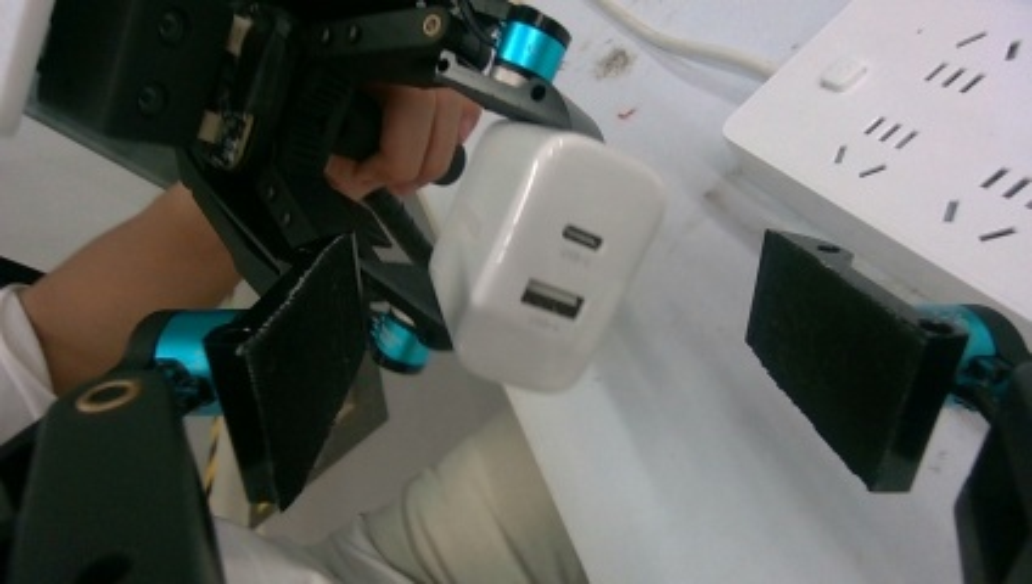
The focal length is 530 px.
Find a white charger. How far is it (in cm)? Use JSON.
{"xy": [548, 227], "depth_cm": 9.4}
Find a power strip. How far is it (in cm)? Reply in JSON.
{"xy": [879, 135], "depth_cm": 18.5}
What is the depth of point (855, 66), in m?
0.202
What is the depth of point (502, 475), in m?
0.403
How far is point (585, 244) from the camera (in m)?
0.096
